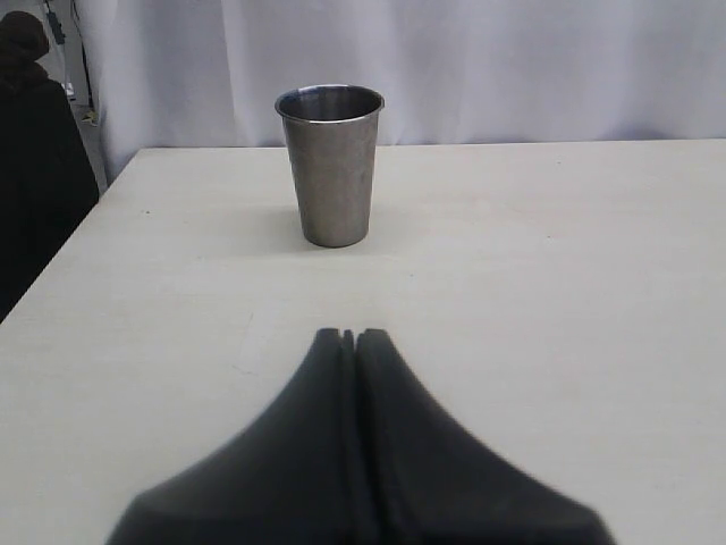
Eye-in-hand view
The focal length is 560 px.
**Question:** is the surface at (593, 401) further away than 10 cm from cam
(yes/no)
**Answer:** yes

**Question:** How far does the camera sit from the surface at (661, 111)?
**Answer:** 67.6 cm.

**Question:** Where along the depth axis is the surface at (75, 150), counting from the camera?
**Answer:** About 54.1 cm from the camera.

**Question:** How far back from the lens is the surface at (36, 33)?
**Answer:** Maybe 51.4 cm.

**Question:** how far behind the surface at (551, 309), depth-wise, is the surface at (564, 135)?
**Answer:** 26.6 cm farther.

